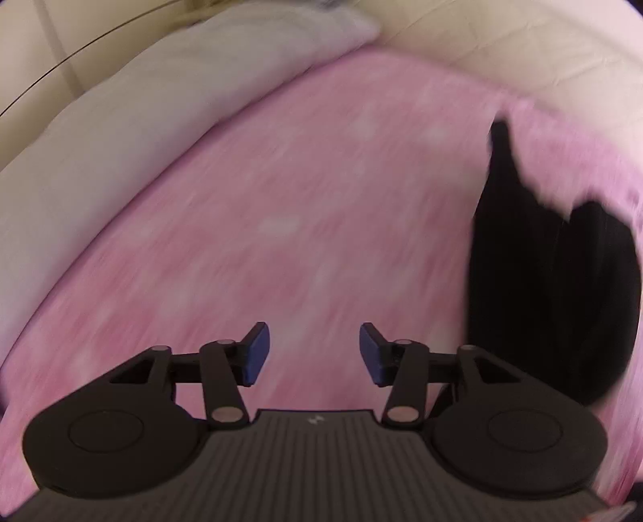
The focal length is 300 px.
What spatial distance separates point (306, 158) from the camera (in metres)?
0.514

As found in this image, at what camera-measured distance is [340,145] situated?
524 mm

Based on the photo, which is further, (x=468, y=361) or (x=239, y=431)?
(x=468, y=361)

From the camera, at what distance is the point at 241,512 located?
1.40 inches

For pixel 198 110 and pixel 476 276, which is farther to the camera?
pixel 198 110

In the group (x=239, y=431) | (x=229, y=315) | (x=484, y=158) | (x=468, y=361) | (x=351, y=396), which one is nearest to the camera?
(x=239, y=431)

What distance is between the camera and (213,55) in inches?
21.79

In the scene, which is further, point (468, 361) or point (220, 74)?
point (220, 74)

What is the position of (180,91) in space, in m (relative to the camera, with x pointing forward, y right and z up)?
(0.504, -0.287, 0.357)

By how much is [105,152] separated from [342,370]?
1.755 ft

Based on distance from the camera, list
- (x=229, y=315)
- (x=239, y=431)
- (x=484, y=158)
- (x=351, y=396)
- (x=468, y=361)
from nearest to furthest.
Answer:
(x=239, y=431), (x=468, y=361), (x=351, y=396), (x=229, y=315), (x=484, y=158)

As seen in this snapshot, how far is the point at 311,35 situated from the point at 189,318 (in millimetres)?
748

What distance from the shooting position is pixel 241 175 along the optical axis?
20.13 inches

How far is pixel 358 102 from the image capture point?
23.62 inches

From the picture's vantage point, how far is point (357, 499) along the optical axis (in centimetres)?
4.0

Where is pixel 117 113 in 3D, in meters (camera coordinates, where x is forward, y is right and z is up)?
(0.458, -0.410, 0.306)

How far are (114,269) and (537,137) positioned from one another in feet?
2.860

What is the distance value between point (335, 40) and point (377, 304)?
73.1cm

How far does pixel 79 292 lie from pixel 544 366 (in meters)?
0.685

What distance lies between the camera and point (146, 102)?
47.7 centimetres

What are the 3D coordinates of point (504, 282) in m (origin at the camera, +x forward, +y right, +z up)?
(0.313, 0.223, -0.023)

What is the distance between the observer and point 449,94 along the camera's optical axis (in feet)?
1.904

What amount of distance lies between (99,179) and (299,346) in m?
0.445
